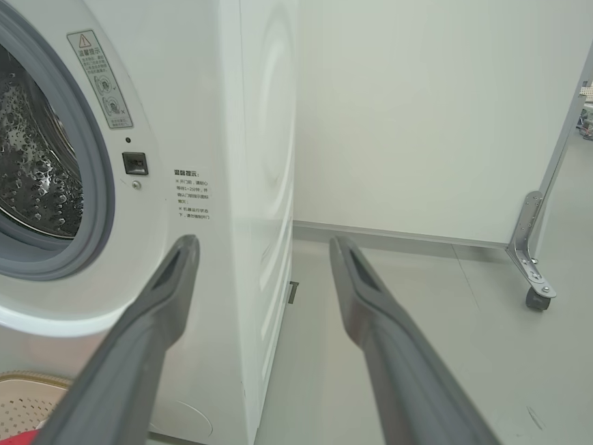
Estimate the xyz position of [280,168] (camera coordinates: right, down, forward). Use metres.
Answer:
(-0.022, -0.077, 0.485)

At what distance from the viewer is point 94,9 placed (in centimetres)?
20.5

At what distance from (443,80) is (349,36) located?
0.714 feet

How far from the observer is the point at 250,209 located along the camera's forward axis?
1.093 feet

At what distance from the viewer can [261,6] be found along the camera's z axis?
0.293 metres

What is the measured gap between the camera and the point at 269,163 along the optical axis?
1.309ft

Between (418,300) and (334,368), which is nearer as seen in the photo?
(334,368)

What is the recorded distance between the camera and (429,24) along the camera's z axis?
68.2 cm

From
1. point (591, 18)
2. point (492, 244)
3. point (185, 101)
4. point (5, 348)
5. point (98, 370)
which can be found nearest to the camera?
point (98, 370)

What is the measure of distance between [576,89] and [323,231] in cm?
65.9

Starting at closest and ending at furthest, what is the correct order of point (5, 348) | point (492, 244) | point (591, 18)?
point (5, 348), point (591, 18), point (492, 244)

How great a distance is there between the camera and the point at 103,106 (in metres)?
0.256

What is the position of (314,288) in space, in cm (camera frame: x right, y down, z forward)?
(4.4, 16.0, 84.0)

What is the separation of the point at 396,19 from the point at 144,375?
2.601 ft

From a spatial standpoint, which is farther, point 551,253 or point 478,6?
point 551,253

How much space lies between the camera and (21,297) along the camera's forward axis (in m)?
0.388

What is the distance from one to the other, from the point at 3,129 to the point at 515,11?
2.939 ft

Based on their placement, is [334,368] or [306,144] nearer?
[334,368]

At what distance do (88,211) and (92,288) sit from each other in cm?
11.2

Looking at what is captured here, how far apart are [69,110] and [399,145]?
71.8cm

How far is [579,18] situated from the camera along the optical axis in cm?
64.6

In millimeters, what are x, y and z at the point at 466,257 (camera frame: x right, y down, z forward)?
(463, 96, 992)

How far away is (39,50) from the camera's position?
0.234 m
